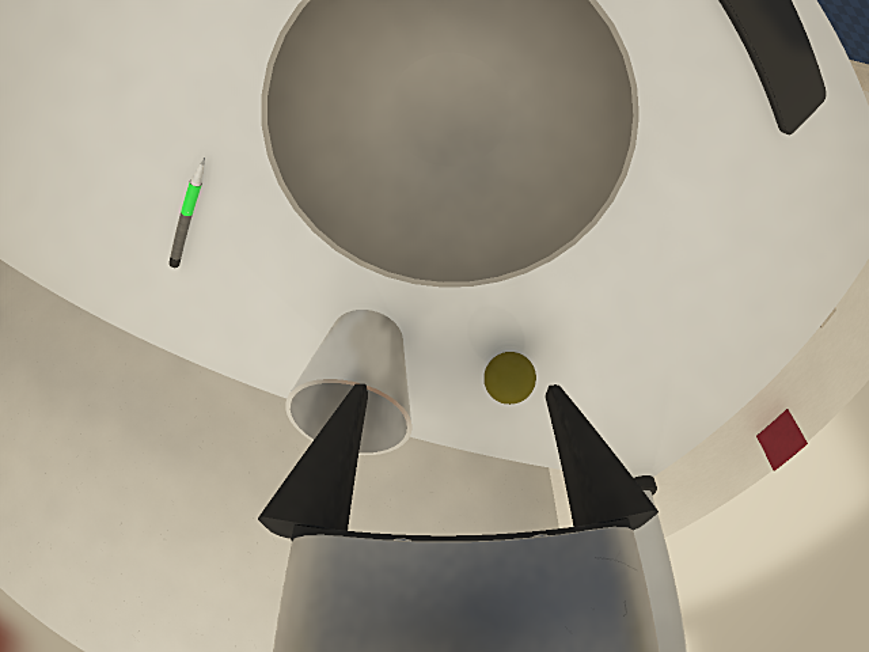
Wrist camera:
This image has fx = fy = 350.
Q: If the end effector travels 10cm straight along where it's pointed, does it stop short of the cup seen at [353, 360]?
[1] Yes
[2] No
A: [2]
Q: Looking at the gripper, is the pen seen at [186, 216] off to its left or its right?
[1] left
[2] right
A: [1]
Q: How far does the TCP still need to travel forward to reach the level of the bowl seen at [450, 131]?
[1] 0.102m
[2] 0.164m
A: [1]
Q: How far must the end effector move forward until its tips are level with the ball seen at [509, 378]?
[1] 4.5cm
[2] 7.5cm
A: [2]
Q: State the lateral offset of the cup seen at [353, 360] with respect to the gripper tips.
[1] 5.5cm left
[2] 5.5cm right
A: [1]
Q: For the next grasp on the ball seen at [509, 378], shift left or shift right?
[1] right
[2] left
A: [1]
